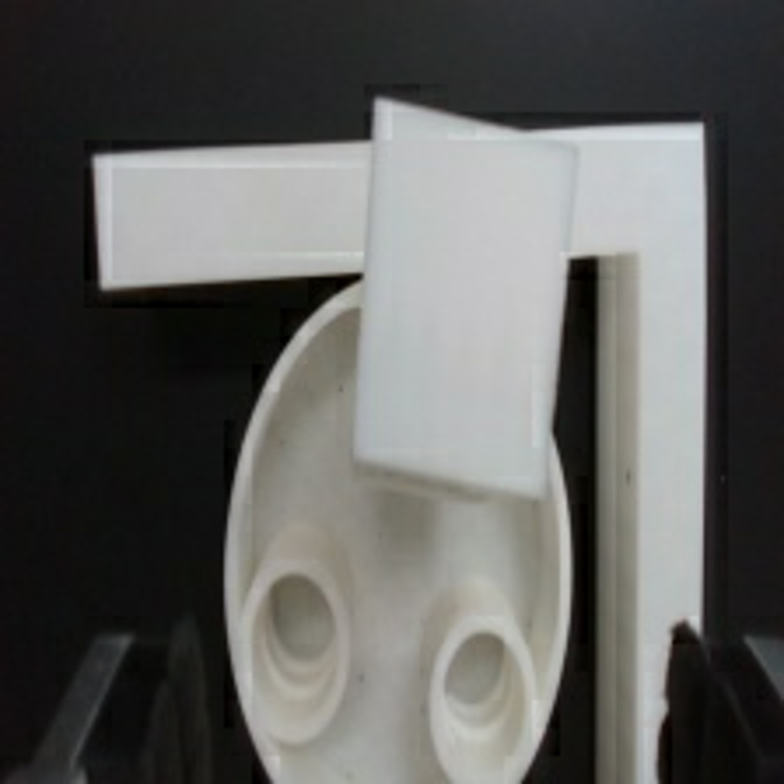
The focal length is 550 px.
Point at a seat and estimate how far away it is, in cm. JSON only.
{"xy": [631, 211], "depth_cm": 15.7}
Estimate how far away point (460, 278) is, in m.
0.10
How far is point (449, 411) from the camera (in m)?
0.10
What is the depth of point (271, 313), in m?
0.18
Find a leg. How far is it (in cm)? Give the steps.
Position in the image: (463, 299)
Edge pixels: (365, 290), (560, 308)
Span in pixels = sqrt((560 - 365)**2 + (308 - 290)**2) = 196 px
Actual span ~ 3.4 cm
Depth = focal length * actual span / span in pixels = 550 * 3.4 / 196 = 9.5 cm
